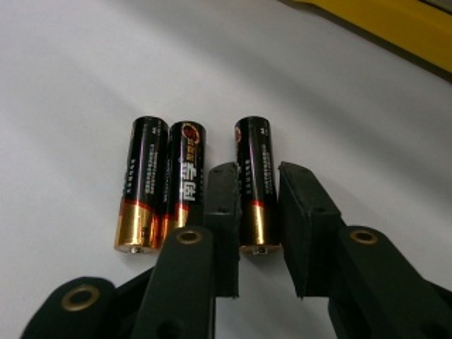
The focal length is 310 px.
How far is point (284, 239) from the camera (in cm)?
8.4
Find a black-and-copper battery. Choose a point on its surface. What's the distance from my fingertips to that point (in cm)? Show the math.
Where the fingertips would meet: pixel (255, 187), depth ≈ 11.2 cm
Black-and-copper battery: pixel (139, 223), depth ≈ 9.8 cm
Forward = object depth - fingertip depth = 9.8 - 11.2 = -1.4 cm
Right of the fingertips ≈ -3.8 cm
Down from the fingertips ≈ 1.1 cm
Distance = sqrt(forward^2 + right^2 + down^2) = sqrt((-1.4)^2 + (-3.8)^2 + 1.1^2) = 4.2 cm
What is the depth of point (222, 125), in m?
0.13
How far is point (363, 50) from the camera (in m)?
0.15
